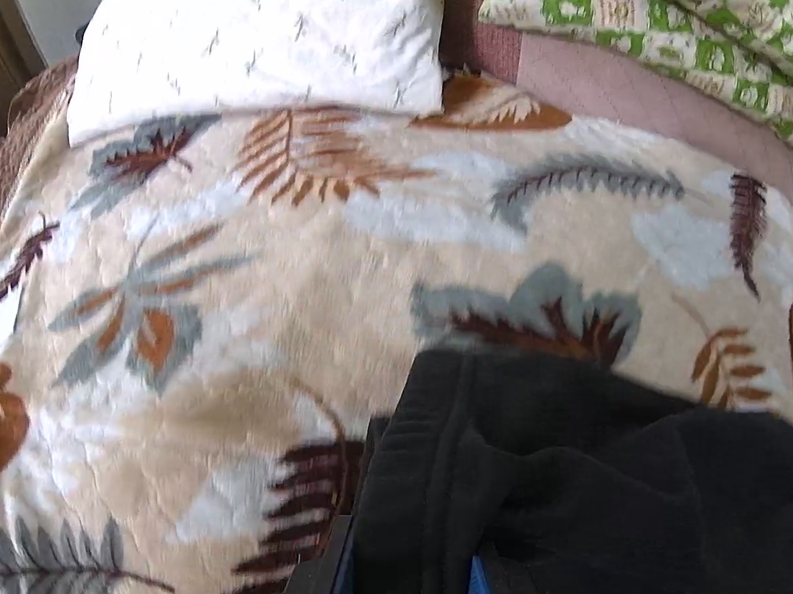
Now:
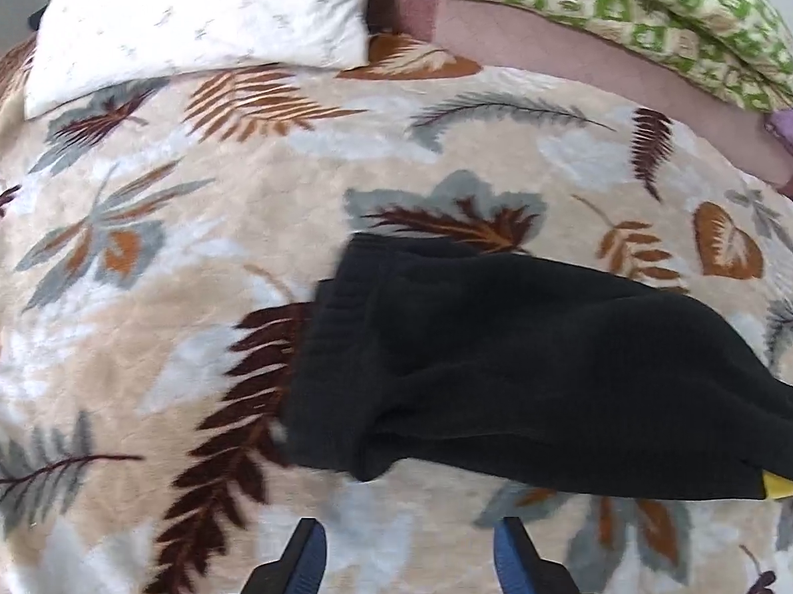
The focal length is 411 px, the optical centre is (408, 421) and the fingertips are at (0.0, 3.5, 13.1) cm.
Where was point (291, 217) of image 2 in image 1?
[348, 318]
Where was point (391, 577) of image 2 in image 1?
out of view
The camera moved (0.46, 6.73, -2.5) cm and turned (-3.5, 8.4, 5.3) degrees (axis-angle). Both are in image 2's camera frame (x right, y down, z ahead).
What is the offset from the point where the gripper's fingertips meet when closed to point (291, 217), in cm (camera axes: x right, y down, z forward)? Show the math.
Same point in image 1: (348, 318)
Lens distortion: too large to triangulate
Estimated depth: about 23.6 cm
Right of the camera: about -7.6 cm
Down from the camera: about -13.3 cm
Offset = (right, down, depth) - fingertips = (-7.6, -13.3, 23.6) - (0.0, 3.5, 13.1) = (-7.6, -16.8, 10.5) cm
Between the fingers? no
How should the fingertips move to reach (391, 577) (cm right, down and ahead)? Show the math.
Same point in image 1: out of view, so can't triangulate
Estimated depth: about 19.0 cm
Right of the camera: about -0.9 cm
Down from the camera: about 7.6 cm
Offset = (right, down, depth) - fingertips = (-0.9, 7.6, 19.0) - (0.0, 3.5, 13.1) = (-0.9, 4.1, 5.9) cm
Between the fingers? no
